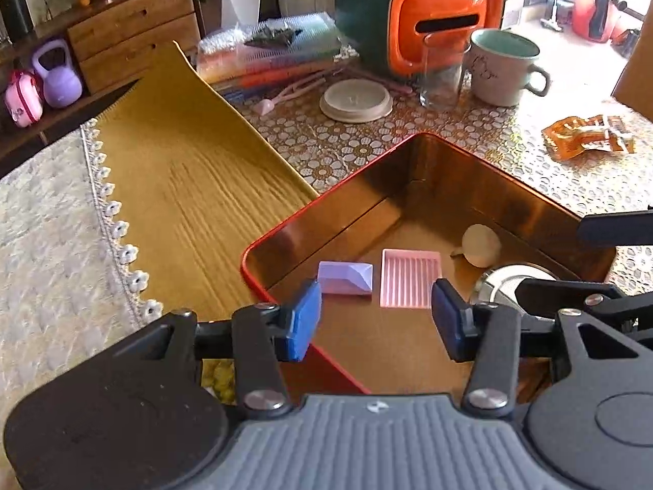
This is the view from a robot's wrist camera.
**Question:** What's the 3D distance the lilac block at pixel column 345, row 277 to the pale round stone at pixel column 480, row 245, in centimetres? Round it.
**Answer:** roughly 10cm

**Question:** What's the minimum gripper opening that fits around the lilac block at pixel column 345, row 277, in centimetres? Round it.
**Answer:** roughly 2cm

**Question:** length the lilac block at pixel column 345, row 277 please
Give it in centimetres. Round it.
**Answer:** roughly 4cm

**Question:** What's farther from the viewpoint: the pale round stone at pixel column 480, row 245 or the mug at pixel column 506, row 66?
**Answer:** the mug

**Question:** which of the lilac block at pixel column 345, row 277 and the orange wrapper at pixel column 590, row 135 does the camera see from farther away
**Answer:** the orange wrapper

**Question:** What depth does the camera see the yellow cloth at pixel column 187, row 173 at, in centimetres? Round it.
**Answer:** roughly 35cm

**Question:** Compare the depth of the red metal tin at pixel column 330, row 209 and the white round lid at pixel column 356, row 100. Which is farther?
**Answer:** the white round lid

